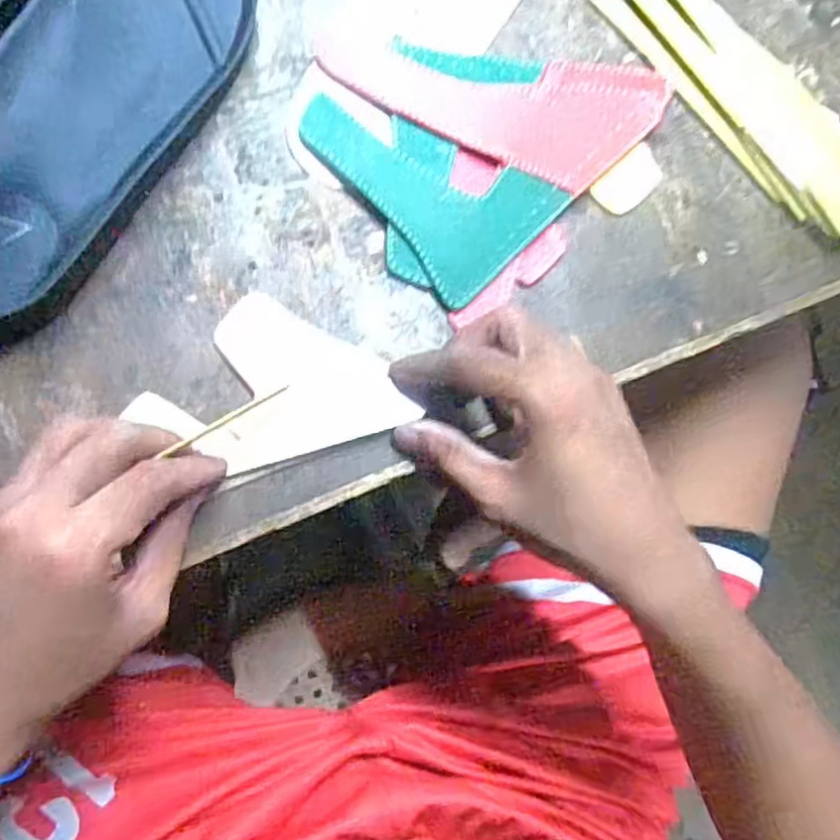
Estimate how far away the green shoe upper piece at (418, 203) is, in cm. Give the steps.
Edge pixels: (317, 95), (493, 280)
Physical size ≈ 13.3 cm
Size in the image = √((493 − 317)² + (280 − 95)²) = 255 px
Focal length ≈ 690 px
Distance = focal length × physical size / size in the image = 690 × 13.3 / 255 = 36.0 cm
